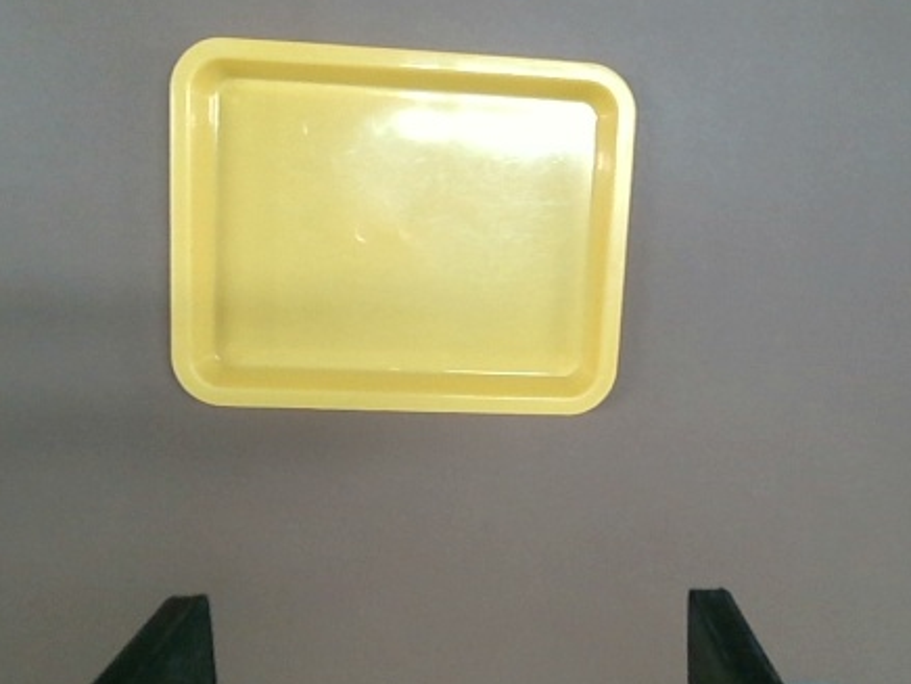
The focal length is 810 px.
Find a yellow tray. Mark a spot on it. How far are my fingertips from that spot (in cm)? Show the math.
Where the fingertips would meet: pixel (451, 605), depth ≈ 16.4 cm
Yellow tray: pixel (400, 57), depth ≈ 58.8 cm
Ahead = object depth - fingertip depth = 58.8 - 16.4 = 42.4 cm
Right of the fingertips ≈ -6.5 cm
Down from the fingertips ≈ -24.4 cm
Total distance = sqrt(ahead^2 + right^2 + down^2) = sqrt(42.4^2 + (-6.5)^2 + (-24.4)^2) = 49.3 cm
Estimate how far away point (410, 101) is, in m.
0.606
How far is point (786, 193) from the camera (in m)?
0.643
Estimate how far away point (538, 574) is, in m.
0.674
